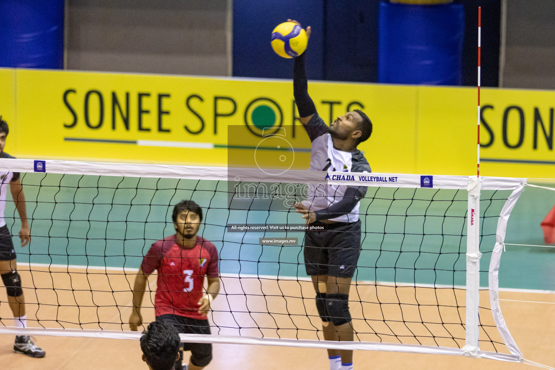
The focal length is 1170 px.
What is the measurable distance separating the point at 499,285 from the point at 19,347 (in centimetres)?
536

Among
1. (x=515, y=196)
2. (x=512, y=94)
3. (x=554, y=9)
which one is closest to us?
(x=515, y=196)

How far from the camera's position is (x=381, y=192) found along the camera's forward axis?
1955 centimetres

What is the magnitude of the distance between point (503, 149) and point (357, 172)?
12.9 meters

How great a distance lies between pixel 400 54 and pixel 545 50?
4471 millimetres

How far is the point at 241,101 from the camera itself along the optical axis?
2102 cm

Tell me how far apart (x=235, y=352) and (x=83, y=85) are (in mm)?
12813

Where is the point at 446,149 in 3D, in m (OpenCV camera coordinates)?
(2.96, -0.62, 20.47)

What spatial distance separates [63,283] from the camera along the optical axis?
11922mm

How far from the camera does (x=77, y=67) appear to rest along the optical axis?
2592 centimetres

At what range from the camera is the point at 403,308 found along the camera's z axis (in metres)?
11.1

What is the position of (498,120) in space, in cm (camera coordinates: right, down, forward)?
(383, -112, 2020)

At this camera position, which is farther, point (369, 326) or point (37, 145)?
point (37, 145)

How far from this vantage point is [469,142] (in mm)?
20375

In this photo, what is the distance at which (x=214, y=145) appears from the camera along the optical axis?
2130 centimetres

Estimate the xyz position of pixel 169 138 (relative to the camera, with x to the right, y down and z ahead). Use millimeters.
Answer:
(-1985, -845, 21406)

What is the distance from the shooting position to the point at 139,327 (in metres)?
9.73

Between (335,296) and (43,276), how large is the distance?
17.1 feet

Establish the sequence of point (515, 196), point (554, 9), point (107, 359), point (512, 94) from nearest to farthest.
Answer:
point (515, 196)
point (107, 359)
point (512, 94)
point (554, 9)

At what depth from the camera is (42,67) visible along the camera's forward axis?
22828 millimetres

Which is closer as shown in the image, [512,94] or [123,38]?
[512,94]

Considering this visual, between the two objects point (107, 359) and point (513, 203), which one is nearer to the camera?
point (513, 203)

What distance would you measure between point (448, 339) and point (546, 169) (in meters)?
11.0
